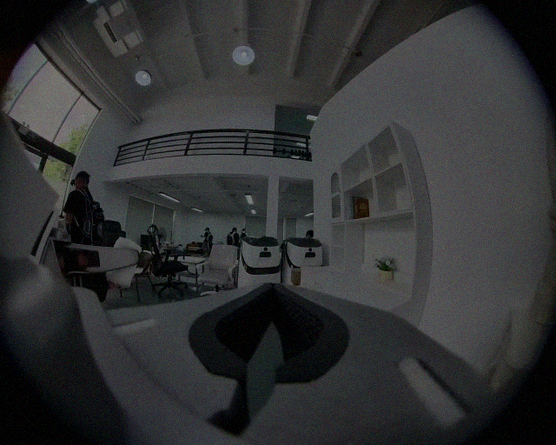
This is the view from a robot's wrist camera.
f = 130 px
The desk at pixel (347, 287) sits 2.6 feet from the camera.
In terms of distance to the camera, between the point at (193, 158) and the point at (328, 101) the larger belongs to the point at (193, 158).
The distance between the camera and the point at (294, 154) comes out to 10.0 feet.
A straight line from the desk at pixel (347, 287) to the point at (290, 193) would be 12.0 feet long.
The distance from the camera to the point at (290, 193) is 13.9 feet.
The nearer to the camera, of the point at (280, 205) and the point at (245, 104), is the point at (245, 104).
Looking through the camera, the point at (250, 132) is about 9.6 feet away.
